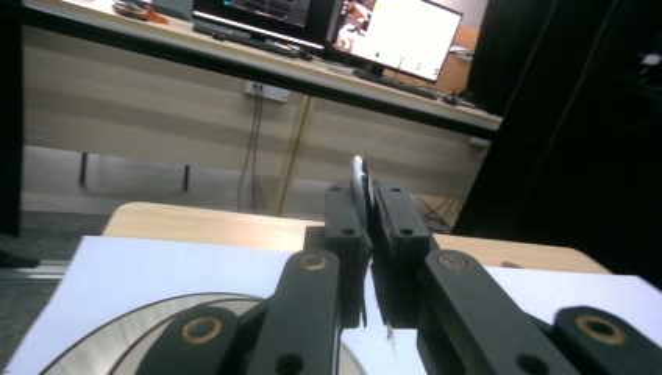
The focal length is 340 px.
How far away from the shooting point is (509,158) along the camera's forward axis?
136.6 centimetres

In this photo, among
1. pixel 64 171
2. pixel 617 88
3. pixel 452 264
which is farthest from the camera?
pixel 64 171

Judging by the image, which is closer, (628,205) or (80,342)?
(80,342)

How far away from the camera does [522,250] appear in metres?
0.587

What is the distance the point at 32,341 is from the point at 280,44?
1527mm

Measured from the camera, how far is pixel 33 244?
3.390ft

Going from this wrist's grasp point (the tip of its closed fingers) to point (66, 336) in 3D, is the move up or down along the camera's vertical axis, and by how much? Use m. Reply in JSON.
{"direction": "down", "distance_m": 0.087}

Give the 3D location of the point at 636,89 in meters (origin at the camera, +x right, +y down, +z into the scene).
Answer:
(1.068, -0.343, 1.180)

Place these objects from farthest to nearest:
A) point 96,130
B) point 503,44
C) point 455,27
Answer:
point 503,44 > point 455,27 > point 96,130

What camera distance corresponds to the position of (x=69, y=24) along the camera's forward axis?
2.528ft

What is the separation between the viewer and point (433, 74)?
179.4cm

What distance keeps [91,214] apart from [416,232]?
147.2 cm

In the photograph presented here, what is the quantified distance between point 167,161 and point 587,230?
163.8cm

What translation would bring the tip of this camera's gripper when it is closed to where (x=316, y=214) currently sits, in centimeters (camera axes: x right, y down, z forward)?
(-8.4, 12.5, 155.0)

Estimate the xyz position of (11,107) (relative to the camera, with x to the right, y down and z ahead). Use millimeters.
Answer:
(-754, -191, 794)

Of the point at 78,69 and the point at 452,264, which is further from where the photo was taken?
the point at 78,69

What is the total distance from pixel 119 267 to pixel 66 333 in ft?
0.214

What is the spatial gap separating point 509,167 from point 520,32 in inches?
33.25

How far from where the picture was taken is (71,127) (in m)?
1.111

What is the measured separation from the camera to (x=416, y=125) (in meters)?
1.577

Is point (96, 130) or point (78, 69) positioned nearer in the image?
point (78, 69)

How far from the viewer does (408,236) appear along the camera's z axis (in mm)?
65

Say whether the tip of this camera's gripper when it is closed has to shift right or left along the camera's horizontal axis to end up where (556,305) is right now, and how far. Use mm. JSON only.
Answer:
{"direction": "right", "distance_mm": 272}

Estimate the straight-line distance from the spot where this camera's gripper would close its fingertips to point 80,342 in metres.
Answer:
0.175

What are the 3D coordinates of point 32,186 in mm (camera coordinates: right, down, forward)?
(-1126, -4, 1264)

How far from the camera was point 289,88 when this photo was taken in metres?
0.990

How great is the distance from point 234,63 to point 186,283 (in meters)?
0.772
